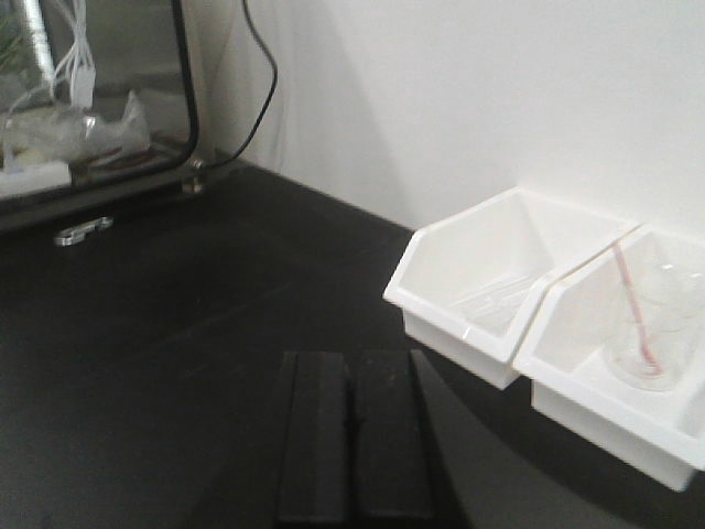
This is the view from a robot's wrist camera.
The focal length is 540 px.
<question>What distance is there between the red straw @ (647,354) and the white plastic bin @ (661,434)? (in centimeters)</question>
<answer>15.3</answer>
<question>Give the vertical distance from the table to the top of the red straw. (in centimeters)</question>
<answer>11.5</answer>
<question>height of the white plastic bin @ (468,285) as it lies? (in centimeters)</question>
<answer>11.3</answer>
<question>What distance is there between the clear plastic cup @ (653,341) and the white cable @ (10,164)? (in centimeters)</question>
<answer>93.6</answer>
